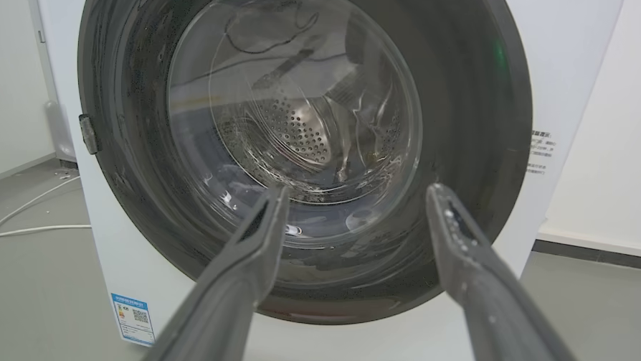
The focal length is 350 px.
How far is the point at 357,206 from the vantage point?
44.3 centimetres

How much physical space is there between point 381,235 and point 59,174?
1358 millimetres

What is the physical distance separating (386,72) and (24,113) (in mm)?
1230

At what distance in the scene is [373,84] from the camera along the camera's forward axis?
387mm

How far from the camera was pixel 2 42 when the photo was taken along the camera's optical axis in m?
0.997

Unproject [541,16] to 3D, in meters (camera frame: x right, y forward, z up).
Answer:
(0.193, 0.289, 0.144)

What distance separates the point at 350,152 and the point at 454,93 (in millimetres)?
162

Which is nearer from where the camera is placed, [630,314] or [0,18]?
[630,314]

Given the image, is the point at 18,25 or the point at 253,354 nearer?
the point at 253,354

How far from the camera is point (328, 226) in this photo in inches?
17.81

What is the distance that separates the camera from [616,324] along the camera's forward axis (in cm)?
71.7

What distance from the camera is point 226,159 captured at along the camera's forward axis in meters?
0.484

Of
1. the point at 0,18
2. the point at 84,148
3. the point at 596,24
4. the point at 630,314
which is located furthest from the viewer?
the point at 0,18

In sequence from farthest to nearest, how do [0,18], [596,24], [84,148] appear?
[0,18] > [84,148] > [596,24]

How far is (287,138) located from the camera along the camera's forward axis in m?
0.461

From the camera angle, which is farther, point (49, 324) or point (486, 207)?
point (49, 324)

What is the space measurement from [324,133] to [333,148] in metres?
0.022

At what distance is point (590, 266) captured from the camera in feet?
2.923

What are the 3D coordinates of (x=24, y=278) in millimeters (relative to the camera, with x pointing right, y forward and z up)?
(-686, 857, -226)

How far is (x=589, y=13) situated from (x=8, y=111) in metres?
1.394

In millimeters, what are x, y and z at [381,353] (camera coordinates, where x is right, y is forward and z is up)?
(90, 525, -259)

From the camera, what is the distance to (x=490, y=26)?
10.53 inches

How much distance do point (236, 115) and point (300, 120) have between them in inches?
3.21
